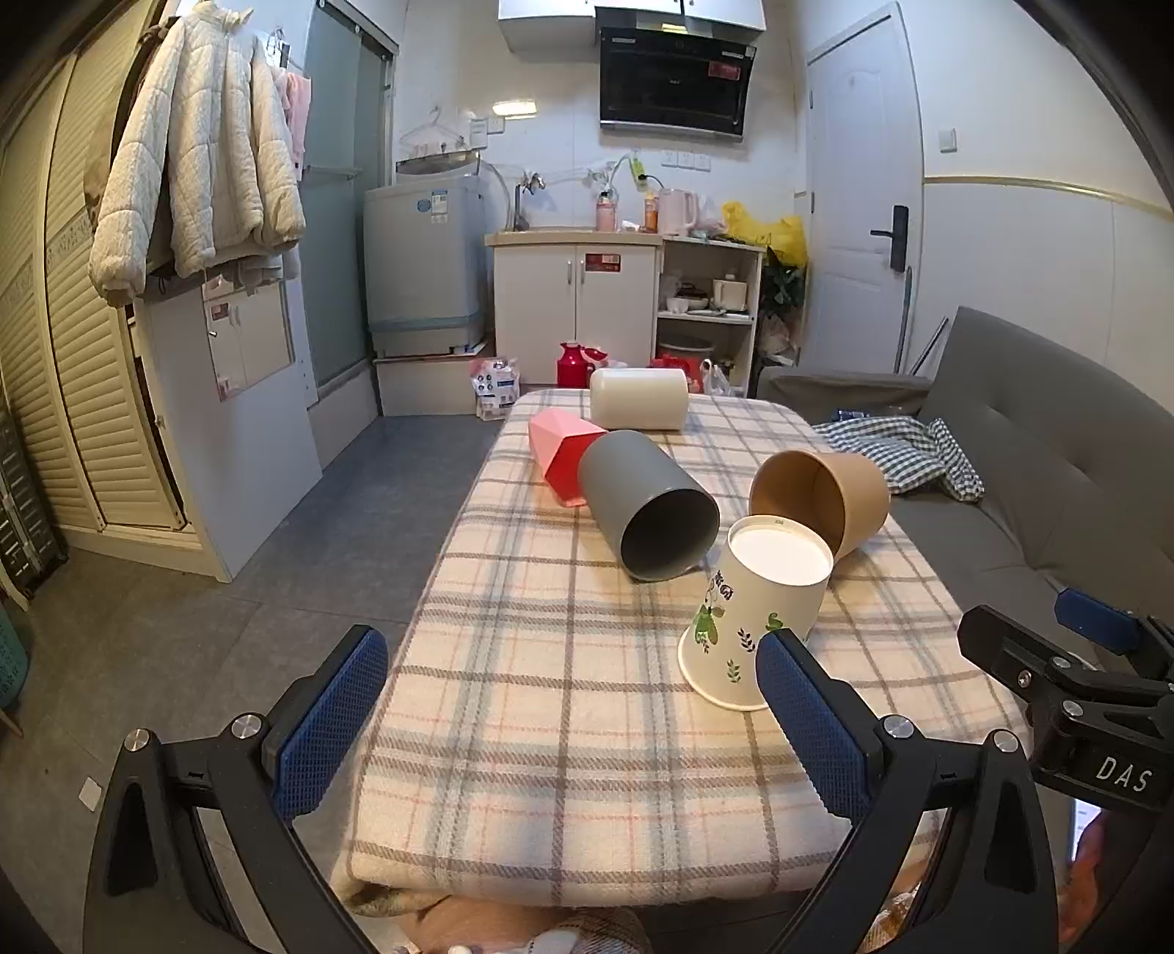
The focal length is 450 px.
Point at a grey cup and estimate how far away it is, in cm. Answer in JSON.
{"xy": [658, 521], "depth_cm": 32.7}
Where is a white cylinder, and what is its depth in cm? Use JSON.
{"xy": [629, 398], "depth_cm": 46.9}
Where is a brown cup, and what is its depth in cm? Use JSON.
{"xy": [845, 501], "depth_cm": 24.1}
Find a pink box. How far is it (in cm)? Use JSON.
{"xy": [560, 435], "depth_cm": 34.4}
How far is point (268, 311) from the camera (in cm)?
106.9
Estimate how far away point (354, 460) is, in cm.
158.9
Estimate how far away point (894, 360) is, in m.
1.246
